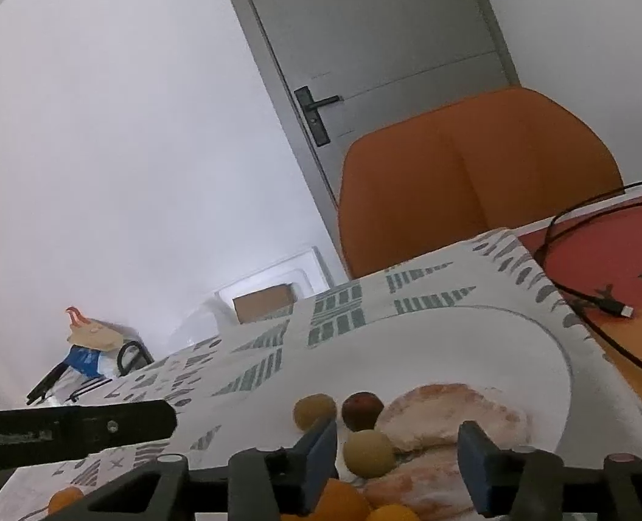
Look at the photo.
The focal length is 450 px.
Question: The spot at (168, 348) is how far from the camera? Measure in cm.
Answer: ~196.8 cm

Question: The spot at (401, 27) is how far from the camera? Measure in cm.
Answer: ~151.1 cm

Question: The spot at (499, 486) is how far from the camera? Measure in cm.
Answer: ~8.0 cm

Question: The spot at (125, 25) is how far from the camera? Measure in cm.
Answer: ~159.8 cm

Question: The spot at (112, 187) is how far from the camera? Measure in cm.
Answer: ~179.4 cm

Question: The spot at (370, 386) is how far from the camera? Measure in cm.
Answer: ~28.5 cm

